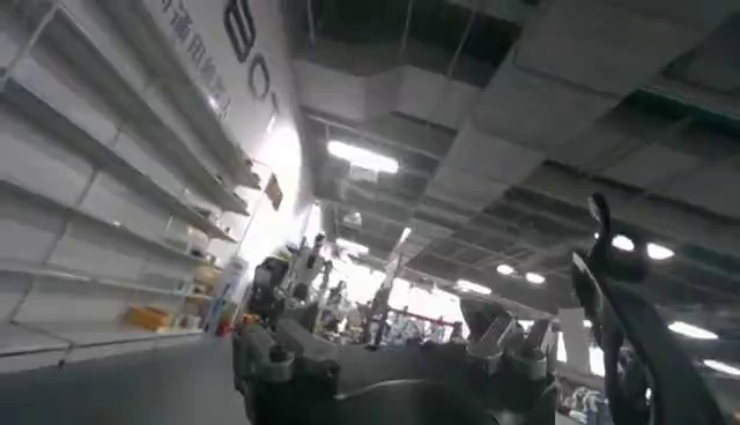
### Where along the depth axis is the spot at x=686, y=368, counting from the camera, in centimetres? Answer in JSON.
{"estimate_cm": 70.5}

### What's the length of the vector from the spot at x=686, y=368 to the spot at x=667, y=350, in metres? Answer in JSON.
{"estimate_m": 0.041}

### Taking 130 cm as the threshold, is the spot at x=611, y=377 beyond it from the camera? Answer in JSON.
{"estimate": false}

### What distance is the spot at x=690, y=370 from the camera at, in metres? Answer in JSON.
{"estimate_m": 0.703}

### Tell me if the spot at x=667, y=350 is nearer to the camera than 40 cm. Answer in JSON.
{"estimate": false}

